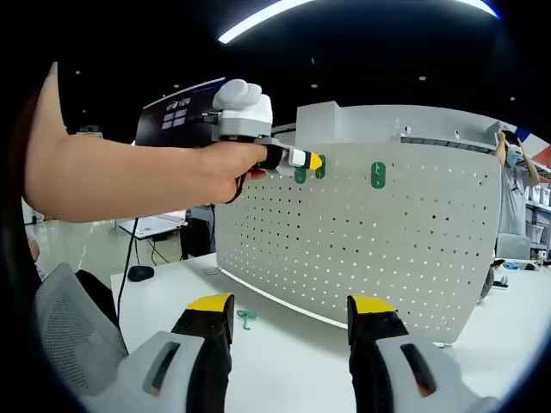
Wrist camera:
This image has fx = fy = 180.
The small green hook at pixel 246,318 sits 33.8 cm from the camera.
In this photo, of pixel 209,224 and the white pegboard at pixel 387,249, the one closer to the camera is the white pegboard at pixel 387,249.
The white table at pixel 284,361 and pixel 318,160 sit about 34.8 cm from each other.
